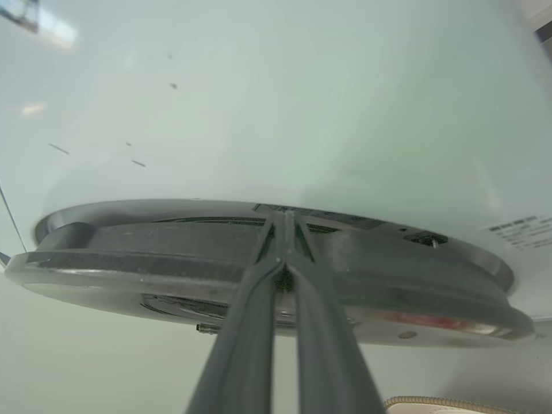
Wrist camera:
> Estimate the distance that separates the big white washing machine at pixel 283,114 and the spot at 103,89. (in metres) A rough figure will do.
Best guess: 0.06 metres.
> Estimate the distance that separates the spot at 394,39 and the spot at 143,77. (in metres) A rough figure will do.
Best guess: 0.08 metres.
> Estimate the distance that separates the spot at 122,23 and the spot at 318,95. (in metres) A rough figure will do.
Best guess: 0.06 metres.
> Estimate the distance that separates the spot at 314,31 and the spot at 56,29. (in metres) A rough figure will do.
Best guess: 0.07 metres.
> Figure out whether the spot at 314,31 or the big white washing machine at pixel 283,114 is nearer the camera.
Should be the spot at 314,31.
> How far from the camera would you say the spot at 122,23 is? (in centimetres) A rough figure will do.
Approximately 8 centimetres.
